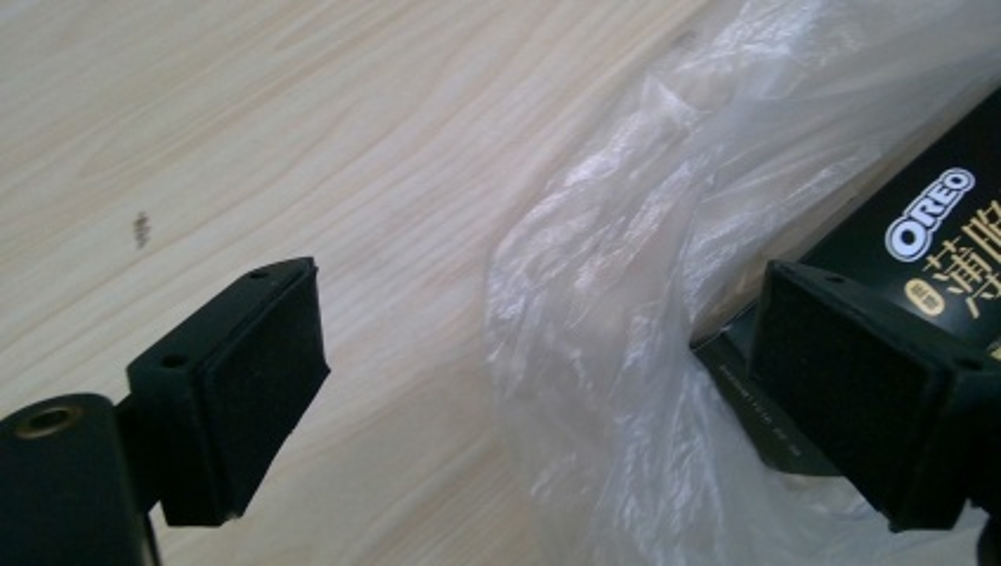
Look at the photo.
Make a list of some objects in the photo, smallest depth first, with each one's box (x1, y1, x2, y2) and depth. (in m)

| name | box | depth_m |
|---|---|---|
| black Oreo box | [692, 90, 1001, 476] | 0.157 |
| clear plastic bag | [486, 0, 1001, 564] | 0.223 |

